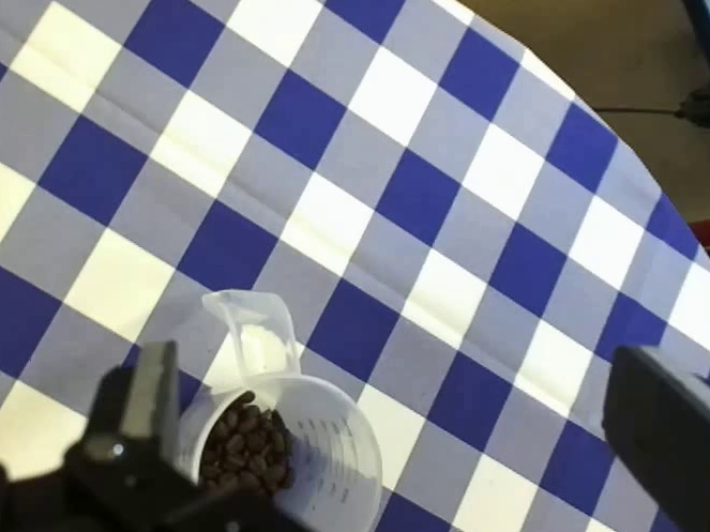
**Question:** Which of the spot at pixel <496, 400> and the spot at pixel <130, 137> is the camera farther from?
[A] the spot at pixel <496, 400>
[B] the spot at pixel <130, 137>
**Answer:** [A] the spot at pixel <496, 400>

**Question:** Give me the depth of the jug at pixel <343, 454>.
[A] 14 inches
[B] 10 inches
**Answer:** [A] 14 inches

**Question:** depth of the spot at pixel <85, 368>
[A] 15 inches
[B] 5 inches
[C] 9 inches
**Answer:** [A] 15 inches

